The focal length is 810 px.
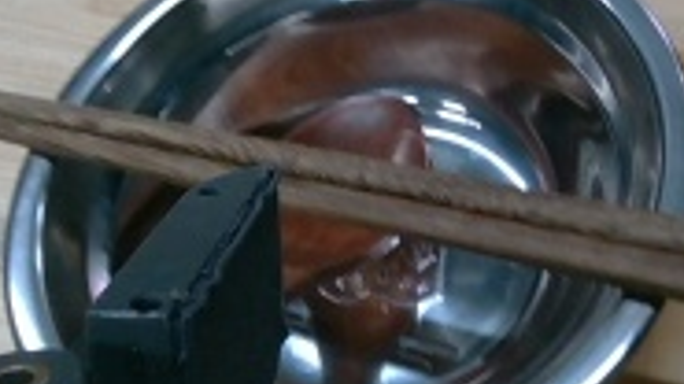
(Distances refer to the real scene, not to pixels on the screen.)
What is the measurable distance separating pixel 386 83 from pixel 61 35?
0.128 metres

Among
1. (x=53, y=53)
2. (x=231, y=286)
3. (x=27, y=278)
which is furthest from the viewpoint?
(x=53, y=53)

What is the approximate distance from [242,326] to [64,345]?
0.257ft

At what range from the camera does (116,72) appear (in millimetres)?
188

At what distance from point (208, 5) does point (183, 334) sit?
137mm

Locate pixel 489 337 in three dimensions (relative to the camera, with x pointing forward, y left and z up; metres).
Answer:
(0.177, -0.033, -0.032)

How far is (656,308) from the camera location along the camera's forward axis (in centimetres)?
12.4

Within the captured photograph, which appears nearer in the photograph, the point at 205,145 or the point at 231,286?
the point at 231,286

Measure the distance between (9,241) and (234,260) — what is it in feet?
0.323

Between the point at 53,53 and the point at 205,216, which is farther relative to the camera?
the point at 53,53

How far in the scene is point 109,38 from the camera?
0.623 feet

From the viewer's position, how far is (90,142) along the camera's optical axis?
0.565 ft

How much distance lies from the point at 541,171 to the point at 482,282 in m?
0.029

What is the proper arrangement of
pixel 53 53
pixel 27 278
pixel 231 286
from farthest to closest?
pixel 53 53 > pixel 27 278 > pixel 231 286

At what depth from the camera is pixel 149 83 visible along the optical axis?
0.630 feet

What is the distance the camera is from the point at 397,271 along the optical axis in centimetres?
18.8

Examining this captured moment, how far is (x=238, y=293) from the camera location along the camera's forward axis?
0.276ft

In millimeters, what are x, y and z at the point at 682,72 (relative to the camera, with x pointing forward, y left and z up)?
(143, -64, 22)

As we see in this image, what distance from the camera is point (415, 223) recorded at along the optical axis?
0.454ft

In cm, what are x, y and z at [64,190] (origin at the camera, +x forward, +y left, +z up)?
(17.5, 5.7, 0.1)

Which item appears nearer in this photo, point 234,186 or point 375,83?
point 234,186

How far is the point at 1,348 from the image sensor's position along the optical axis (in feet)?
0.711
